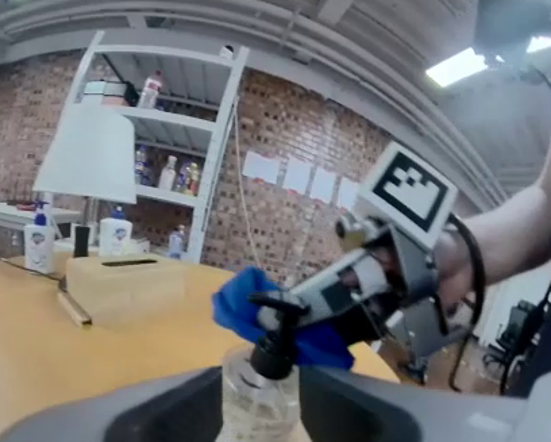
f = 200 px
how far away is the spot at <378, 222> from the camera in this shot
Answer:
about 159 millimetres
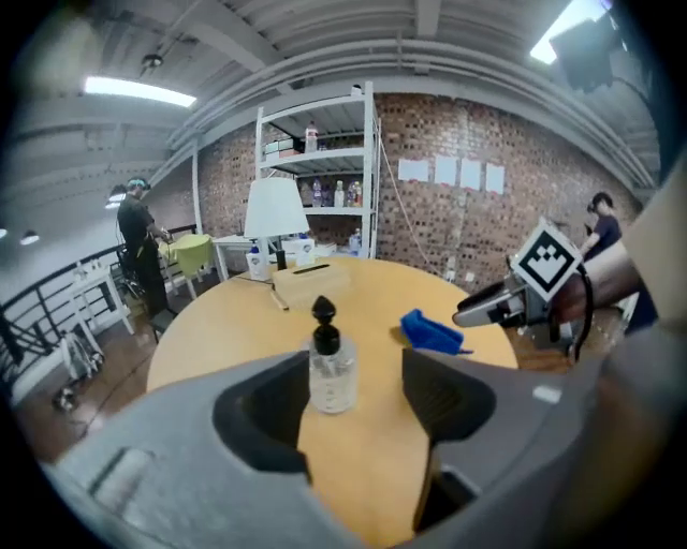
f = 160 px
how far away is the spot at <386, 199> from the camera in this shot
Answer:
about 1565 millimetres
